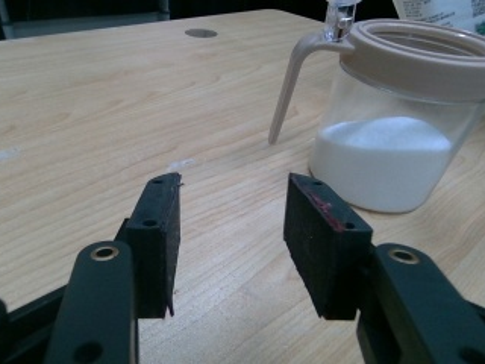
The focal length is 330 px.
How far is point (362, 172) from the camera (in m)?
0.192
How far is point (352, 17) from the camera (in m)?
0.166
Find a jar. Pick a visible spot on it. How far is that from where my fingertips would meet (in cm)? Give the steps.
Where the fingertips would meet: at (229, 204), depth ≈ 11.4 cm
Jar: at (403, 114), depth ≈ 16.5 cm
Forward = object depth - fingertip depth = 16.5 - 11.4 = 5.1 cm
Right of the fingertips ≈ 9.2 cm
Down from the fingertips ≈ -4.2 cm
Total distance = sqrt(forward^2 + right^2 + down^2) = sqrt(5.1^2 + 9.2^2 + (-4.2)^2) = 11.3 cm
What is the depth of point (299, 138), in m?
0.266
